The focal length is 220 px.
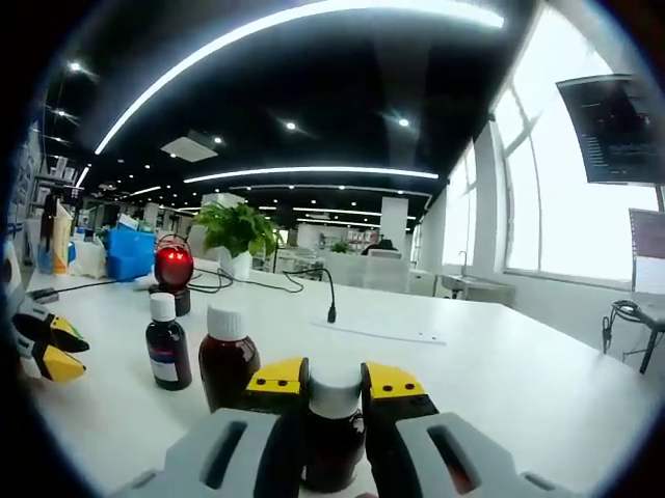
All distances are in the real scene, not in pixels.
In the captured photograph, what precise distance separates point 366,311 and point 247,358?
0.505 m

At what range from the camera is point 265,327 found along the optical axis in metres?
0.397

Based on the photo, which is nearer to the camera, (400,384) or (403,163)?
(400,384)

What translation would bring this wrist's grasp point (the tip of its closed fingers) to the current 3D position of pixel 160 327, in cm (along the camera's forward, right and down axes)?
(2.0, -18.6, 1.3)

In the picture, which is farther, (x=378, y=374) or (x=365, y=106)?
(x=365, y=106)

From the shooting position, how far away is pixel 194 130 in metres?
2.695

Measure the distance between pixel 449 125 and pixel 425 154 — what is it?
2.791ft

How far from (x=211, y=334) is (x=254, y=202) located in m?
5.947

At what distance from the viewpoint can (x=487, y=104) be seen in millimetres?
1754

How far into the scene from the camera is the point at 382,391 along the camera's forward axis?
75mm

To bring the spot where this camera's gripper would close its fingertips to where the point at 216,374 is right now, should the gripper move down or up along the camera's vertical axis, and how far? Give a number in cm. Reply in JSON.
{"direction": "down", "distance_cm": 2.5}

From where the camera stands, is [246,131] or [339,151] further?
[339,151]

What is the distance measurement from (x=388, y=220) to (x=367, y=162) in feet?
5.229

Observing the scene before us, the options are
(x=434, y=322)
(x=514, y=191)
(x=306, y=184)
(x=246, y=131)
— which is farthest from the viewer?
(x=306, y=184)

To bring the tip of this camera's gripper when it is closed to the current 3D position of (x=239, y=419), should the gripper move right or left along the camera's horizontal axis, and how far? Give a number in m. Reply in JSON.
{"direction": "left", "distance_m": 0.044}

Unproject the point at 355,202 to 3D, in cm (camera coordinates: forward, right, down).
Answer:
(538.9, 33.3, -134.1)

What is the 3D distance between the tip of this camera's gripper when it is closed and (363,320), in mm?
418

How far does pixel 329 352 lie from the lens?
1.088ft

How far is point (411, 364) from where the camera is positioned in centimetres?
30.4

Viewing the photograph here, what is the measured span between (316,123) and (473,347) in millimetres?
3356

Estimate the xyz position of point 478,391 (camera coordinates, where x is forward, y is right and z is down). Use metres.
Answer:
(0.209, 0.181, 0.181)

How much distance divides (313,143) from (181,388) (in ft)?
12.506

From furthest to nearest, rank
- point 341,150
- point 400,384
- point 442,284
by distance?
1. point 341,150
2. point 442,284
3. point 400,384

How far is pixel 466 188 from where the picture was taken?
2.929 meters

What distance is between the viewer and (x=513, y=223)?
1.618 m

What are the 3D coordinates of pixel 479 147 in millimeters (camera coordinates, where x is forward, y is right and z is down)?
(2189, 1780, -1413)

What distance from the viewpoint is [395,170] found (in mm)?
3914
